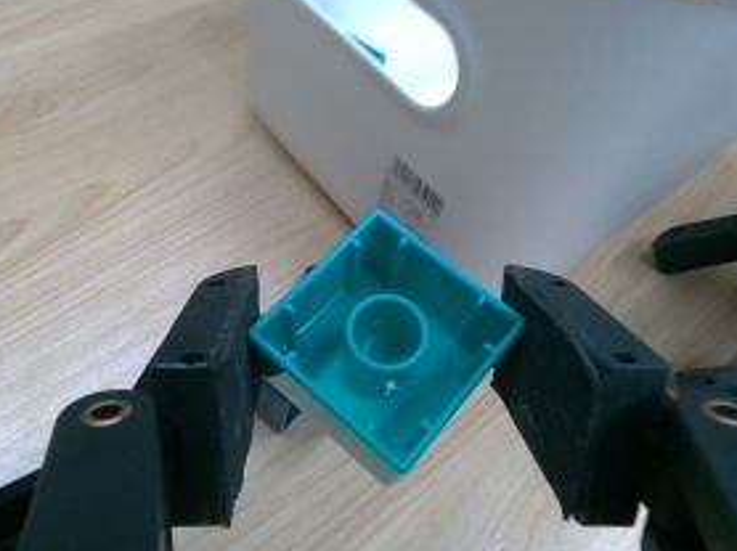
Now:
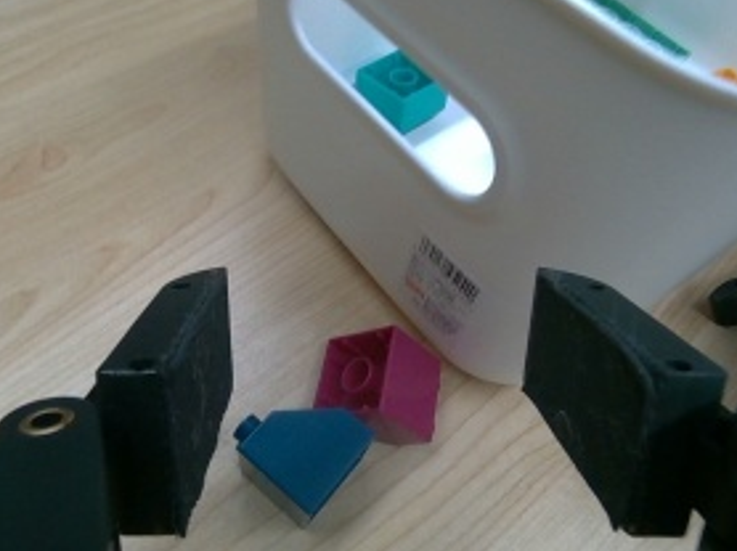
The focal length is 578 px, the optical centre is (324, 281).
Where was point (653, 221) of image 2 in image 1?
[591, 104]
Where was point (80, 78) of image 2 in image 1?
[71, 37]
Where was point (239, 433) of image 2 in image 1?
hidden
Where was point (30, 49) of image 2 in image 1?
[22, 9]
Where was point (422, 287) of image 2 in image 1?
[393, 212]
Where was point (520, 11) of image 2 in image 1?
out of view
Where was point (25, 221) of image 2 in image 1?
[15, 159]
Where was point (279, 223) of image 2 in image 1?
[260, 171]
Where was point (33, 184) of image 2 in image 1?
[23, 126]
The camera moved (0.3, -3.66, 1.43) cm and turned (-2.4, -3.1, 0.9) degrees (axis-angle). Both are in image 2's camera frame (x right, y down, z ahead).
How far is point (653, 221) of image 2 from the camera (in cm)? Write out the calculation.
Match in image 1: (591, 104)
Lens distortion: small
Without the rotation = (591, 104) rotated by (2.4, 3.1, -0.9) degrees = (631, 67)
Disparity in y = 67 - 221 = -154 px
Pixels from centre = 67 - 281 = -214 px
Depth = (focal length * move down - pixels from centre * move ahead) / disparity = (578 * (-3.66) - (-214) * 1.43) / (-154) = (-2115.48 - (-306.02)) / (-154) = -1809.46 / (-154) = 11.7 cm
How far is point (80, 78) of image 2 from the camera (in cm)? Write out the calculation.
Match in image 1: (71, 37)
Lens distortion: small
Without the rotation = (71, 37) rotated by (2.4, 3.1, -0.9) degrees = (99, 18)
Disparity in y = 18 - 78 = -60 px
Pixels from centre = 18 - 281 = -263 px
Depth = (focal length * move down - pixels from centre * move ahead) / disparity = (578 * (-3.66) - (-263) * 1.43) / (-60) = (-2115.48 - (-376.09)) / (-60) = -1739.39 / (-60) = 29.0 cm
